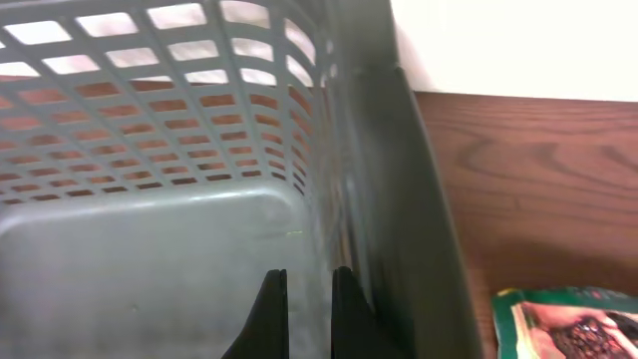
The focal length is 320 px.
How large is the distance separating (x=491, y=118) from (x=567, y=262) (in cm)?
18.2

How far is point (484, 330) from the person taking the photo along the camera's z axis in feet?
1.031

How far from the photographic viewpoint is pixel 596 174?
368 millimetres

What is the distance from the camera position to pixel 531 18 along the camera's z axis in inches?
11.99

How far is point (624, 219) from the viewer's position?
13.67 inches

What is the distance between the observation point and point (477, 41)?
336 mm

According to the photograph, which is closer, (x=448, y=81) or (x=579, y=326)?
(x=579, y=326)

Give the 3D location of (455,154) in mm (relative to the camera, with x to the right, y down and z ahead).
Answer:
(167, -29, 387)

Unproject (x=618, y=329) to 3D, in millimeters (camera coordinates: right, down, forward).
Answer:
(228, 114, 242)

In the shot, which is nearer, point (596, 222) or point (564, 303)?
point (564, 303)

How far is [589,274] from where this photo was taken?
0.329 meters

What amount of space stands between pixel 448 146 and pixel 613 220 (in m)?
0.189

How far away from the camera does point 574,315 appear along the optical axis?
25.4 centimetres

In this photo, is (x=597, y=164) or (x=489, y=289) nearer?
(x=489, y=289)

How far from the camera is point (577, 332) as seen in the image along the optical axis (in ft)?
0.823

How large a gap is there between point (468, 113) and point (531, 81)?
0.256ft

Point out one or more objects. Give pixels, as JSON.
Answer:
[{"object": "container", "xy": [151, 250]}]

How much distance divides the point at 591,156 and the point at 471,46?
198 millimetres
